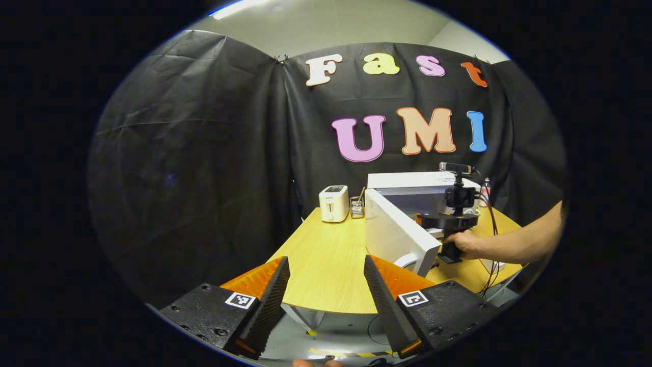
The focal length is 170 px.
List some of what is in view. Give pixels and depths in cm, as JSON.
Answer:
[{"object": "small toaster", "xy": [333, 202], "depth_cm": 70.9}, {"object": "wooden table", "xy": [326, 255], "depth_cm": 49.0}, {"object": "microwave", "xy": [423, 197], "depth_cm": 46.5}]

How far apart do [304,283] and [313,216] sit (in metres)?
0.462

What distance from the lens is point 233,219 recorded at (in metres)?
0.586

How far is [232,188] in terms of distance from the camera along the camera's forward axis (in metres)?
0.602

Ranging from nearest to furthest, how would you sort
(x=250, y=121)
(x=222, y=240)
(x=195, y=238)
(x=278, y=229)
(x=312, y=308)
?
(x=312, y=308), (x=195, y=238), (x=222, y=240), (x=250, y=121), (x=278, y=229)

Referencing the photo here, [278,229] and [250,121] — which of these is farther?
[278,229]

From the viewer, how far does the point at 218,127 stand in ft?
1.733

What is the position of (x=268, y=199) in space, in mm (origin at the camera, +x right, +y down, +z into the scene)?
(-291, 80, 787)

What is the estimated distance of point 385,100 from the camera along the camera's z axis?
765 mm

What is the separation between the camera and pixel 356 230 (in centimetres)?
64.2

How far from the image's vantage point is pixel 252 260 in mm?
633

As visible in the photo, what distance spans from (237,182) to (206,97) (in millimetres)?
459

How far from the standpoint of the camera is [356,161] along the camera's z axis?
0.901 metres

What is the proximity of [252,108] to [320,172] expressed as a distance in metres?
0.573

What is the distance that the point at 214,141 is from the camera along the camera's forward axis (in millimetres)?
517

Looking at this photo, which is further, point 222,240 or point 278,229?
point 278,229

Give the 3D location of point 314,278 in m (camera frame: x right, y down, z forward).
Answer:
(-0.032, 0.290, 0.384)

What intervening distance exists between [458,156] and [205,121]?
1.283m
